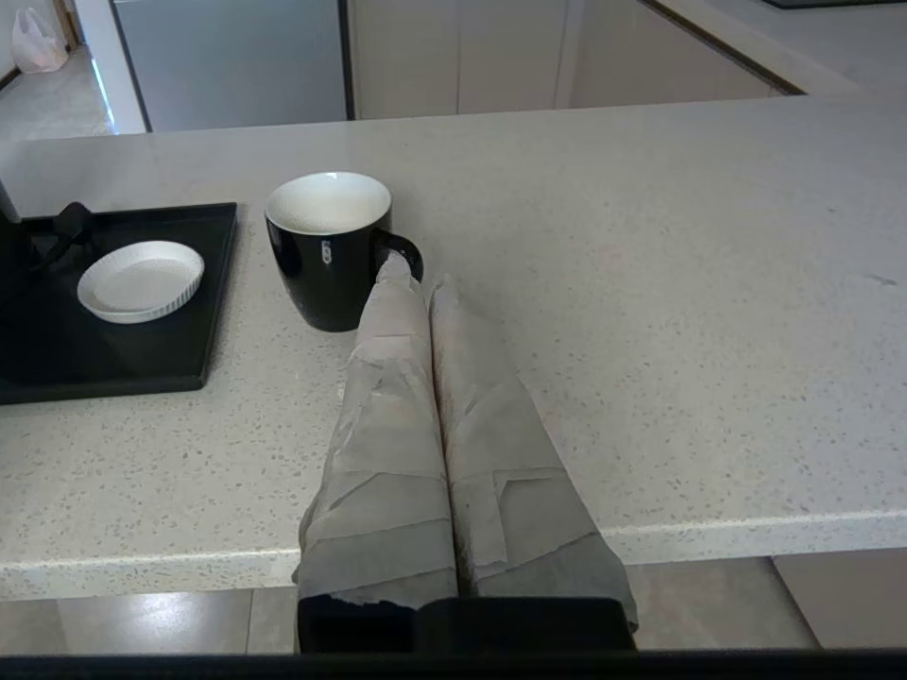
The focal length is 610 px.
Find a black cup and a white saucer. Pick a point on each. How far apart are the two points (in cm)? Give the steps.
Black cup: pixel (331, 206), depth: about 43.4 cm
White saucer: pixel (138, 284), depth: about 46.1 cm
Offset across the image: about 15.7 cm
Depth offset = 46.1 - 43.4 = 2.7 cm
Straight-line distance = sqrt(offset across the image^2 + depth offset^2) = sqrt(15.7^2 + 2.7^2) = 15.9 cm
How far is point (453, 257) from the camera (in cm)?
48.2
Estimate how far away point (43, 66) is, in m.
4.152
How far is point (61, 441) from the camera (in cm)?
36.0
